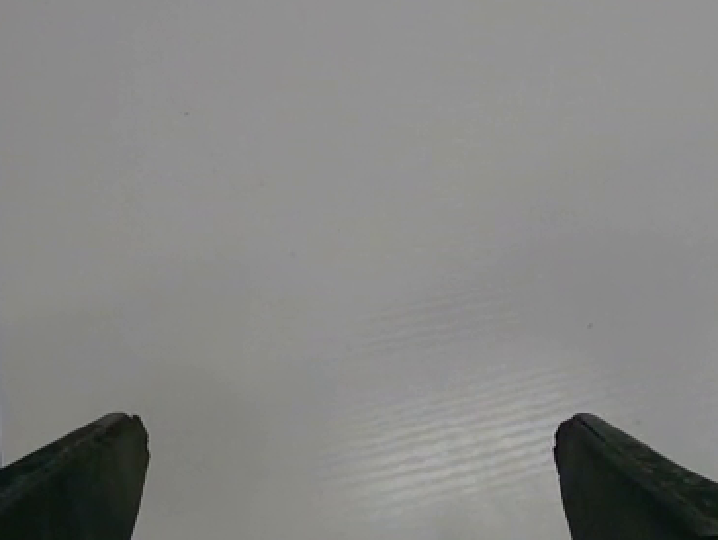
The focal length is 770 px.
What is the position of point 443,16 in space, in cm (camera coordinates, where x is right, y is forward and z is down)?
(3.9, 36.5, -11.7)

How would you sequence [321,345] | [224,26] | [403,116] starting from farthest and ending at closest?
[224,26], [403,116], [321,345]

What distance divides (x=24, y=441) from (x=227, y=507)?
0.11 m

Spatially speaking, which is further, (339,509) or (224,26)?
(224,26)

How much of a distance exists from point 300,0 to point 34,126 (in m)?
0.15

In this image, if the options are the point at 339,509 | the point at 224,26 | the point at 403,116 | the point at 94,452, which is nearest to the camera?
the point at 94,452

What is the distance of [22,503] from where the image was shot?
94mm

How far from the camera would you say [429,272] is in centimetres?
32.8

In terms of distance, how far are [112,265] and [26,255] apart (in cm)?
5.1

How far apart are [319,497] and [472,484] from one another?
2.50 inches

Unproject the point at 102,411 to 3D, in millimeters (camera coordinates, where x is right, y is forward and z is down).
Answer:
(-118, 349, 65)

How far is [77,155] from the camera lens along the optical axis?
0.40m

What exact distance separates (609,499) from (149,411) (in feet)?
0.87

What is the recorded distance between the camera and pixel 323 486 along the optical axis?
31.1cm

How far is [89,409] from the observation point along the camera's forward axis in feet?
1.15

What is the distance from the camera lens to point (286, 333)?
336 mm

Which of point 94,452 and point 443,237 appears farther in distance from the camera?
point 443,237

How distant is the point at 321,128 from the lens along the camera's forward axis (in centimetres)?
36.3

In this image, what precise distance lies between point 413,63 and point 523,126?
61mm

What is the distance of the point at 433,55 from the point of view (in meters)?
0.36

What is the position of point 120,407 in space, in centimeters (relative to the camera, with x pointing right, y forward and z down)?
(-10.9, 34.8, 6.3)

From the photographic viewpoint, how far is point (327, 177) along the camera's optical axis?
0.35 m

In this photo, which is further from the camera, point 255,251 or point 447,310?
point 255,251
